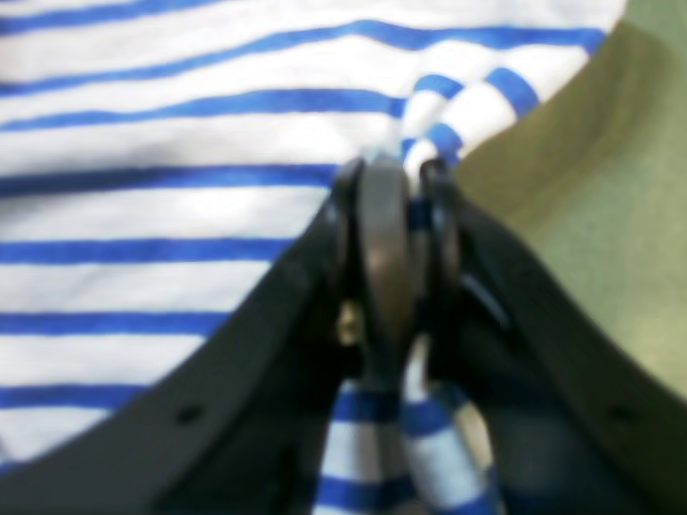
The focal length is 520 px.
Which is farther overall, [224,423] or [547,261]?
[547,261]

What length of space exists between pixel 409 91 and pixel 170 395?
0.080 meters

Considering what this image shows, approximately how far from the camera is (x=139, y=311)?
12.5 cm

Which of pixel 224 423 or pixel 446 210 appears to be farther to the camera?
pixel 446 210

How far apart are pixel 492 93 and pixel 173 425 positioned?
0.085 m

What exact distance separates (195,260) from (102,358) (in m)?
0.030

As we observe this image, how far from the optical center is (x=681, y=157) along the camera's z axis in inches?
4.25

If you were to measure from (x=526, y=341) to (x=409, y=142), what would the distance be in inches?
2.20

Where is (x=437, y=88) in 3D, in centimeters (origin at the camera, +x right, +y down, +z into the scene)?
(2.1, -3.7, 10.9)

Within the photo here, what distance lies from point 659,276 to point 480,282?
0.174 ft

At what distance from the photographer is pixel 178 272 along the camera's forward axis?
4.86 inches

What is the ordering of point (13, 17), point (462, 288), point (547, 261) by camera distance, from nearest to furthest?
point (462, 288), point (547, 261), point (13, 17)

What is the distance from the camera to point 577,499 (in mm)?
59

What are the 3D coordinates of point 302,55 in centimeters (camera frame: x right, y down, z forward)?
(-1.0, -5.0, 12.9)

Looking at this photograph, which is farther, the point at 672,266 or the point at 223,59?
the point at 223,59

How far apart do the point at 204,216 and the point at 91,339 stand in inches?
1.49

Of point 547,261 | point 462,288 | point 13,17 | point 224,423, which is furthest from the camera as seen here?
point 13,17

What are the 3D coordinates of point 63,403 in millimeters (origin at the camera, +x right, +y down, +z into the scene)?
(-61, 32, 125)

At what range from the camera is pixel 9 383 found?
12.9 cm

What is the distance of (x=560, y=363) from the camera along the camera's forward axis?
0.063m

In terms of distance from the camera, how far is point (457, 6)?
0.115 meters

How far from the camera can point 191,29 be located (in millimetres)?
138

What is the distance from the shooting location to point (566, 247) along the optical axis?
11.2 cm
